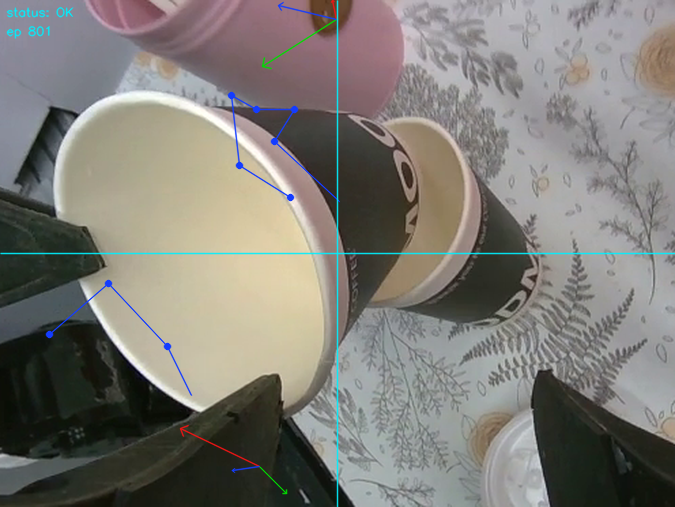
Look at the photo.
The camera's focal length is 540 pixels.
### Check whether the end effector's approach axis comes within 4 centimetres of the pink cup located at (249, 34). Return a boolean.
False

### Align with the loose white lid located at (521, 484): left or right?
Right

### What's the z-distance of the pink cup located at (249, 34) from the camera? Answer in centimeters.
26.2 centimetres

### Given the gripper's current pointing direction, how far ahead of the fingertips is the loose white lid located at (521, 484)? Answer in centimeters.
4.0 centimetres

